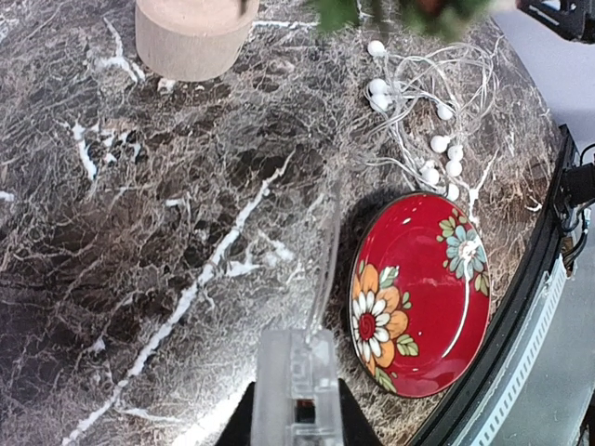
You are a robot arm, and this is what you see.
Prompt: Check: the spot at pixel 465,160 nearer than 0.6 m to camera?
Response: Yes.

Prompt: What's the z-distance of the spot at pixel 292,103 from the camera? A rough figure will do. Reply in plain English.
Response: Roughly 0.22 m from the viewpoint.

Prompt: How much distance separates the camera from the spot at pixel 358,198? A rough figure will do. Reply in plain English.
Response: I'd estimate 0.23 m.

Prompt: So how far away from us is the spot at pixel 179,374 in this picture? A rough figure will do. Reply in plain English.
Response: That's 0.16 m.

